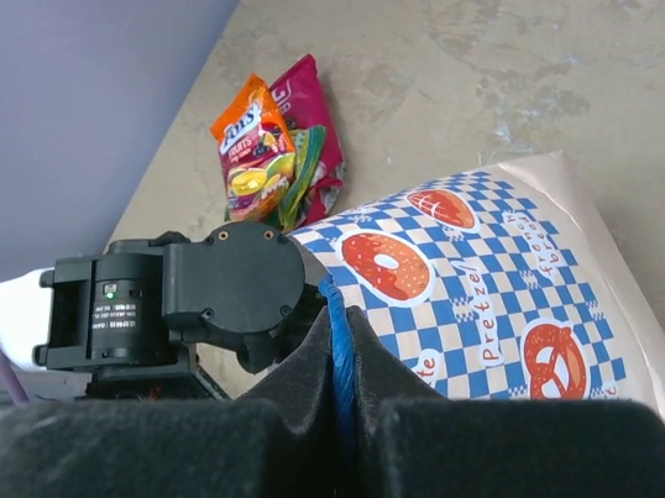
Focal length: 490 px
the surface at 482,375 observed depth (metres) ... 0.22
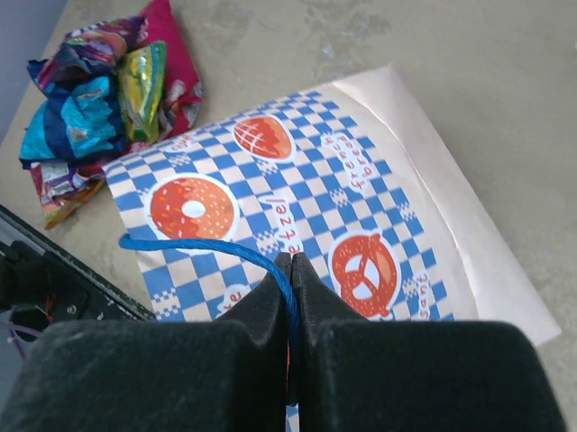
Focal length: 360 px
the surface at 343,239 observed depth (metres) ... 0.21
